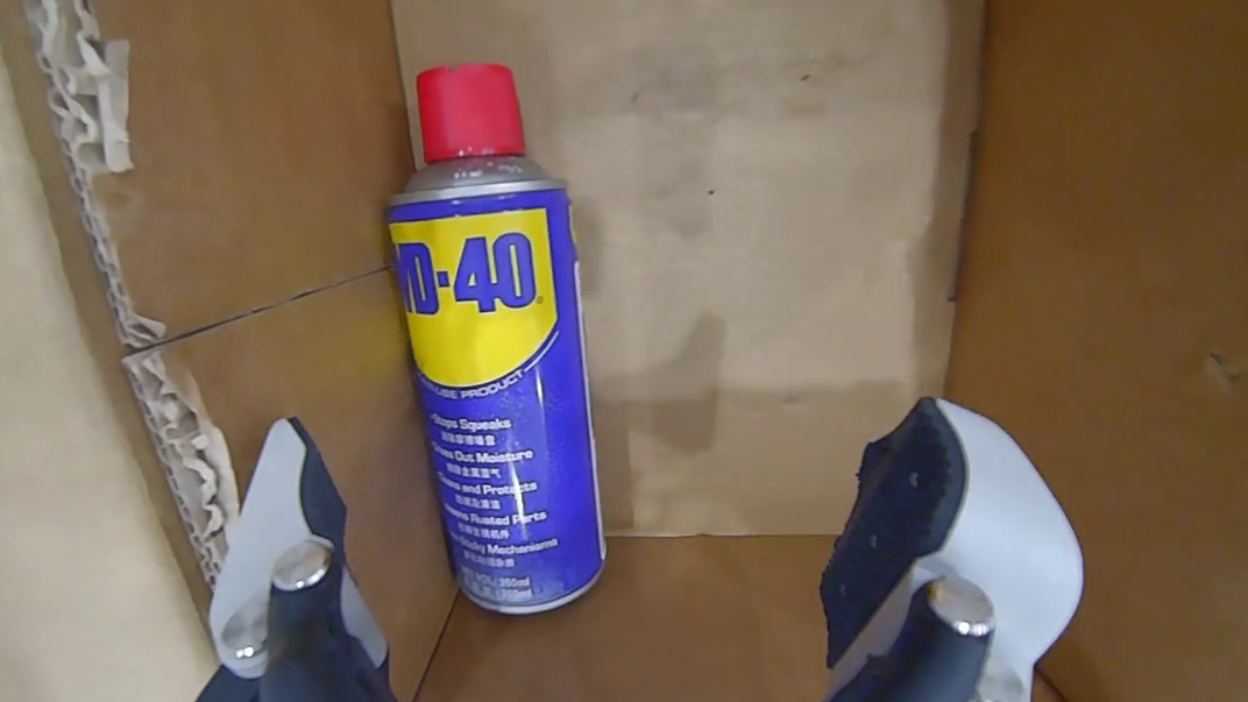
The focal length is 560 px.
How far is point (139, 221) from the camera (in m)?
0.10
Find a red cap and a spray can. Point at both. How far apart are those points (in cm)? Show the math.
Red cap: at (466, 106), depth: about 16.9 cm
Spray can: at (482, 225), depth: about 16.8 cm
Offset across the image: about 3.8 cm
Depth offset = 16.9 - 16.8 = 0.1 cm
Straight-line distance = sqrt(offset across the image^2 + depth offset^2) = sqrt(3.8^2 + 0.1^2) = 3.8 cm
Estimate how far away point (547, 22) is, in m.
0.20
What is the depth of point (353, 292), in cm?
16.8
